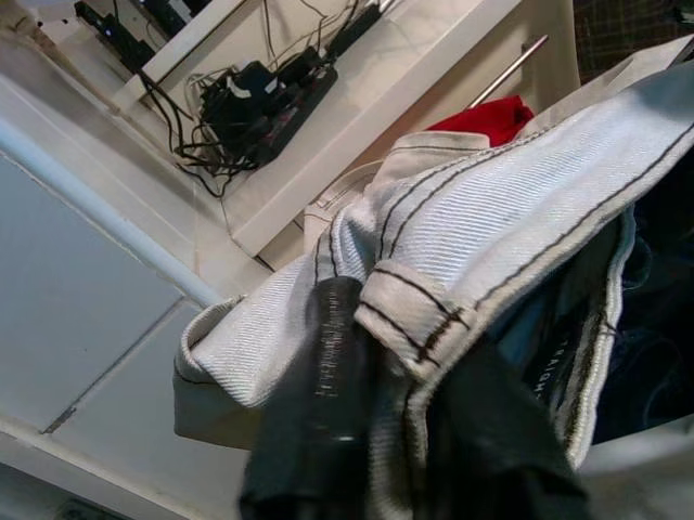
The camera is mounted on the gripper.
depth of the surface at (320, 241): 5 in.
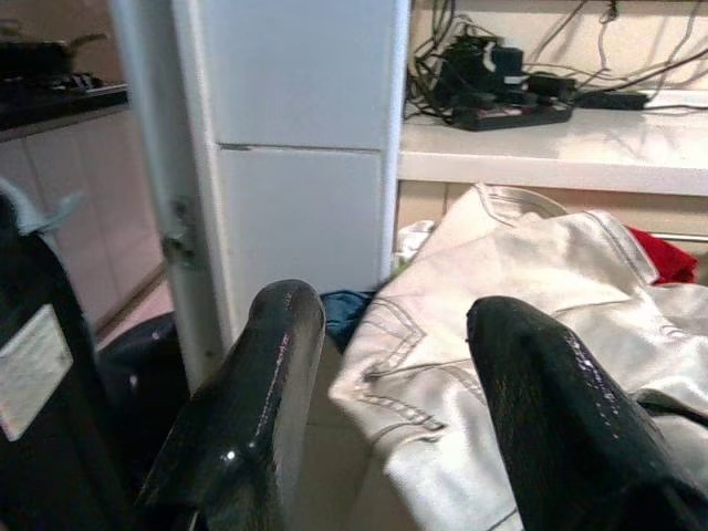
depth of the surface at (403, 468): 7 in.
